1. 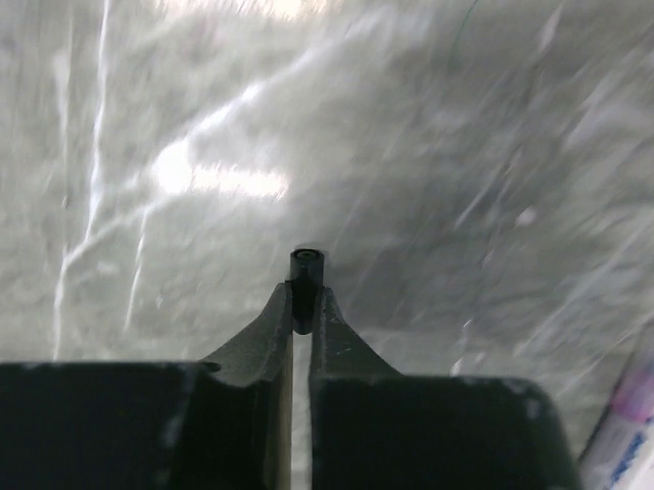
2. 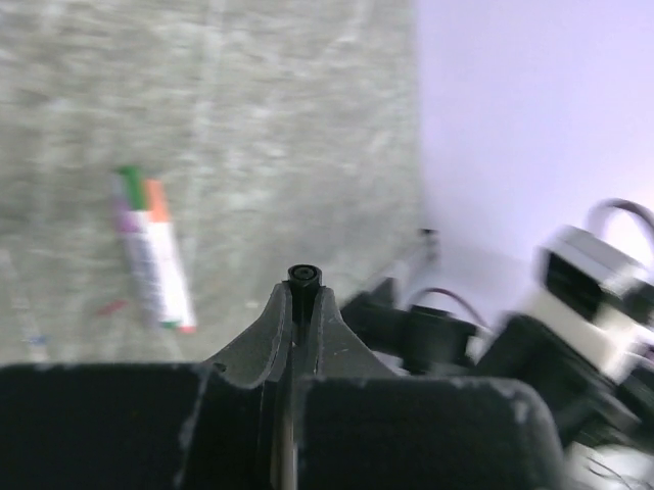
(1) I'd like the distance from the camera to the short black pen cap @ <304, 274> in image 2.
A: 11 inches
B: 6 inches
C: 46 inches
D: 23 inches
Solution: B
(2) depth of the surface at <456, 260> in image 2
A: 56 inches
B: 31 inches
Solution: B
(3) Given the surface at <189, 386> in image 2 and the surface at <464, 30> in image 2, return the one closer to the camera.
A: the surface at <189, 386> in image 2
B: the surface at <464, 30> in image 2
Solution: A
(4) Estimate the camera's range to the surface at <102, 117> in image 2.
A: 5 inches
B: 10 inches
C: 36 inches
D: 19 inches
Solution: B
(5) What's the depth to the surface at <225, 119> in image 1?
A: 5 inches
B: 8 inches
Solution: A
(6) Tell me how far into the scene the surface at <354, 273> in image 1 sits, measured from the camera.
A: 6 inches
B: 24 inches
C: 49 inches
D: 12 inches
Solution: A
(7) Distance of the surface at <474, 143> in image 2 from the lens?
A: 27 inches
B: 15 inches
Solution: A
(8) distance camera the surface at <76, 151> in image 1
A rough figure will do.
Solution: 5 inches
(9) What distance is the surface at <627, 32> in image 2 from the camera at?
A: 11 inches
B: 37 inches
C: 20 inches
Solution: C
